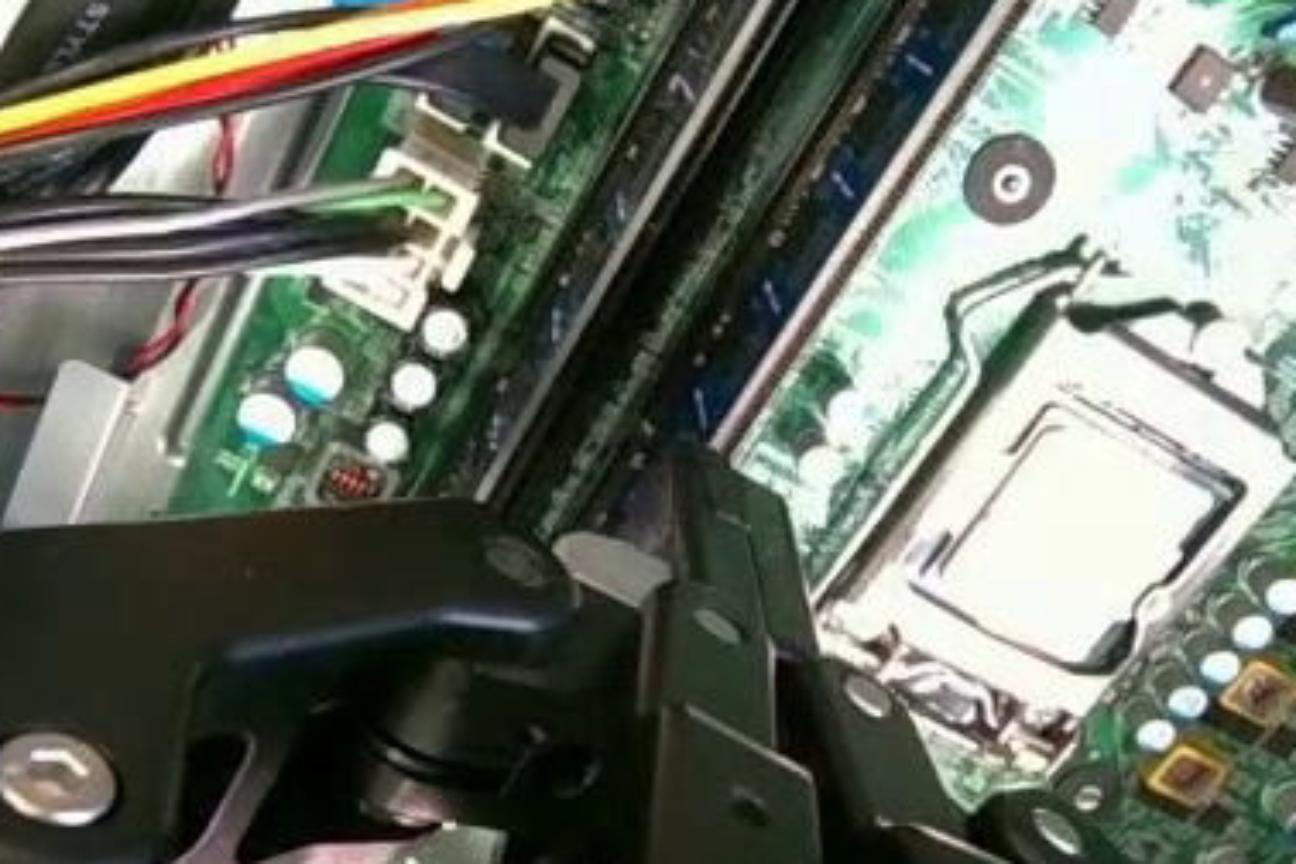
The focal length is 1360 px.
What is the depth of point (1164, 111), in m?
0.17
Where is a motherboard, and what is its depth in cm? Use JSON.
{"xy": [1181, 300], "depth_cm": 18.6}
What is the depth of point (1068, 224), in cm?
18.0
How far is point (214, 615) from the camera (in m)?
0.09
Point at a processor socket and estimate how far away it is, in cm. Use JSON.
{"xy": [1098, 478], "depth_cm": 19.4}
